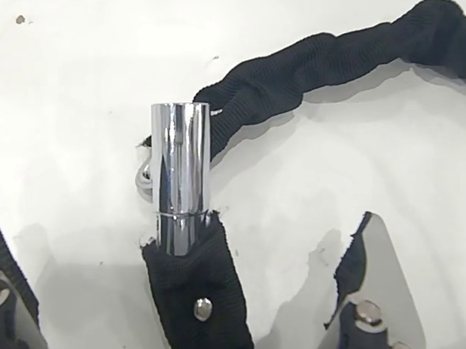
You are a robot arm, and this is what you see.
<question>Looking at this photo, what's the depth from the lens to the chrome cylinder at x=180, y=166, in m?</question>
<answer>Roughly 0.114 m.</answer>
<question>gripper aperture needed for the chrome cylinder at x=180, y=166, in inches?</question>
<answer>Roughly 0.7 in.</answer>
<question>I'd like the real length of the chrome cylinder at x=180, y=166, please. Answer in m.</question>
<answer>Roughly 0.048 m.</answer>
